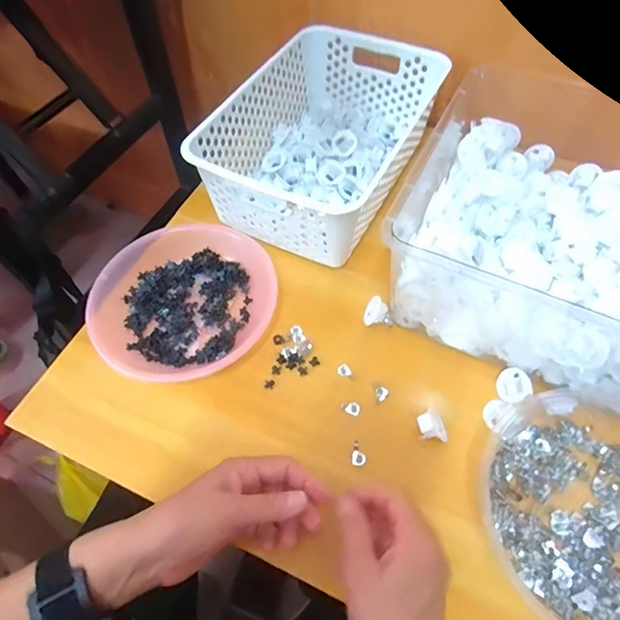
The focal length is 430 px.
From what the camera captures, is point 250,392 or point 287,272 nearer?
point 250,392

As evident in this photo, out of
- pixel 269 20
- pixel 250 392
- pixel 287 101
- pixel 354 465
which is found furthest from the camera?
pixel 269 20

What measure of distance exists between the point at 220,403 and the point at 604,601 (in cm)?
35.1

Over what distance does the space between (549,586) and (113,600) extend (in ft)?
1.04

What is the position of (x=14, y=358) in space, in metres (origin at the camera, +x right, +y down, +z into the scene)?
(-0.624, 0.102, 0.901)

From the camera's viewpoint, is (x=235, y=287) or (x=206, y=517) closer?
(x=206, y=517)

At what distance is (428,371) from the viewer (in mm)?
427

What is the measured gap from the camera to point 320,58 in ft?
1.95

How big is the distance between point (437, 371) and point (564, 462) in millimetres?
131

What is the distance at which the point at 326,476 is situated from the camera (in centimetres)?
38.0

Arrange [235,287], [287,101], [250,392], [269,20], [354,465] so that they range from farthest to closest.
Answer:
[269,20] > [287,101] > [235,287] > [250,392] > [354,465]

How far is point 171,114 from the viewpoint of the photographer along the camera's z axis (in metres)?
0.74

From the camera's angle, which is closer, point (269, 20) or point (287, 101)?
point (287, 101)

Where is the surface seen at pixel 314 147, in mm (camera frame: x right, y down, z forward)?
(6, -216, 568)

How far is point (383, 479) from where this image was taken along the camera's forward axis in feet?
1.22

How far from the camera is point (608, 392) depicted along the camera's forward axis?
37.5 cm

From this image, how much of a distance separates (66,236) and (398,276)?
105.3cm

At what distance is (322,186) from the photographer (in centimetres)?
53.9

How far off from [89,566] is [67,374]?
21.0cm

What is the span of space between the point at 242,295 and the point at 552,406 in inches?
12.79

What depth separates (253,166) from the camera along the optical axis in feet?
1.86

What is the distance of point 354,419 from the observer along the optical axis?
1.326 feet

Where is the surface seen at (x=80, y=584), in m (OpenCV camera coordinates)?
(-0.147, 0.175, 0.273)
